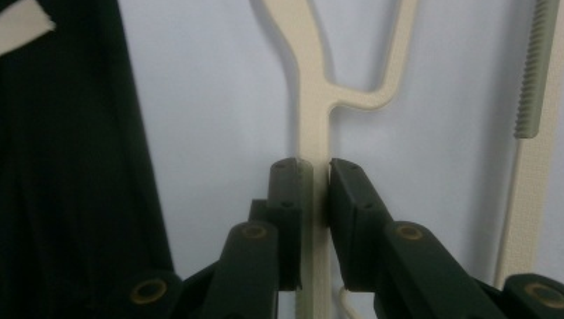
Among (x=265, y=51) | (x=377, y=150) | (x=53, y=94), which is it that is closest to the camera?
(x=377, y=150)

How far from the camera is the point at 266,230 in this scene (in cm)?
6.8

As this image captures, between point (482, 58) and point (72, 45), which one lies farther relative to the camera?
point (72, 45)

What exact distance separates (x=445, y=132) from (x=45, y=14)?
232 mm

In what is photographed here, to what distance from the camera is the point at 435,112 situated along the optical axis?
120 mm

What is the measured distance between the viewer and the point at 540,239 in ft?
0.344

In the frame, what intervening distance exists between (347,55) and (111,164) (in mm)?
155

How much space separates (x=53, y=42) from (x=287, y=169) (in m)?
0.188

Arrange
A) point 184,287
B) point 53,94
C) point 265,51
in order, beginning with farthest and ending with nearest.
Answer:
point 53,94
point 265,51
point 184,287

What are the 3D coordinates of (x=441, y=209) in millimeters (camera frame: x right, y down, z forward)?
(56, 18, 106)

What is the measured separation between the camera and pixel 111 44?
0.189 m

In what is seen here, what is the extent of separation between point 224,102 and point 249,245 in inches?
2.86

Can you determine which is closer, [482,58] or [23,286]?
[482,58]

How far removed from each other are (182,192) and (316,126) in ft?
0.199

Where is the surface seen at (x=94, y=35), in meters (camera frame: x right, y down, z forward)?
(-0.116, -0.077, 0.189)

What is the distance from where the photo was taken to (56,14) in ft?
0.617

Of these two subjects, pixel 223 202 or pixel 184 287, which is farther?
pixel 223 202

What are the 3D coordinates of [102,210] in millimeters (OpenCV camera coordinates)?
(-112, 32, 190)

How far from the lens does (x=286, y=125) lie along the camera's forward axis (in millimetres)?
119

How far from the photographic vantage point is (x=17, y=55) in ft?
0.610

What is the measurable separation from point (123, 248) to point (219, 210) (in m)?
0.108

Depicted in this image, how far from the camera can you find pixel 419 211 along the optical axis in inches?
4.16

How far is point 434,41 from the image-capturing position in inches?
4.78
